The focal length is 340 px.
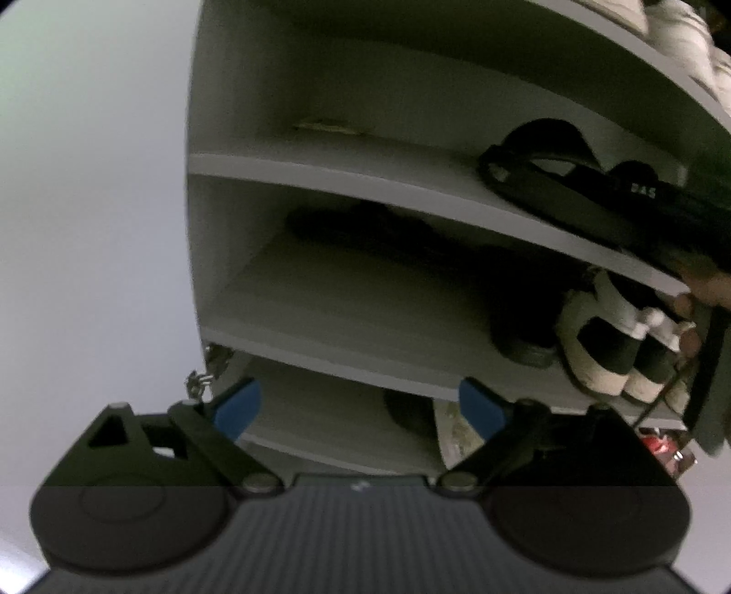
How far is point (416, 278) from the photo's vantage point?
0.492 meters

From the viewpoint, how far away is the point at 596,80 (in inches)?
10.07

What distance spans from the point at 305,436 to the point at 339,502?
41.7 cm

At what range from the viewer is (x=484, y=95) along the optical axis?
16.82 inches

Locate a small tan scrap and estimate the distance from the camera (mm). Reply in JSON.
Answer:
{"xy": [324, 124], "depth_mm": 444}

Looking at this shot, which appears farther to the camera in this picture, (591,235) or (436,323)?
(436,323)

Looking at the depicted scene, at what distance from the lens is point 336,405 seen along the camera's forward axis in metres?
0.491

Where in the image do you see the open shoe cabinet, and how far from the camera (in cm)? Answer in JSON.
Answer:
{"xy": [319, 165], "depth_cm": 23.3}

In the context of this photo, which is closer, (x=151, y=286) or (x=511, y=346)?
(x=151, y=286)

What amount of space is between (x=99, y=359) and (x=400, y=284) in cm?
37.8

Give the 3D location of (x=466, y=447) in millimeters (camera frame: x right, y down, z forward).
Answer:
(124, 176, 379)

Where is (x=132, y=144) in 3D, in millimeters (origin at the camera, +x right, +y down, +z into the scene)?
(-156, -107, 169)

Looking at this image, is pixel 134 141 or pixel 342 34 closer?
pixel 134 141

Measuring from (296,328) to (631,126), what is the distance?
596 millimetres

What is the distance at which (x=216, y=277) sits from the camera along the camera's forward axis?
35.7cm

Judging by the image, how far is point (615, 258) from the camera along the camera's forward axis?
0.221m

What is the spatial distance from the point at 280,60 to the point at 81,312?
34.7 centimetres

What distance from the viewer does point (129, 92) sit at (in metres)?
0.146

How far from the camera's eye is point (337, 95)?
0.458 metres
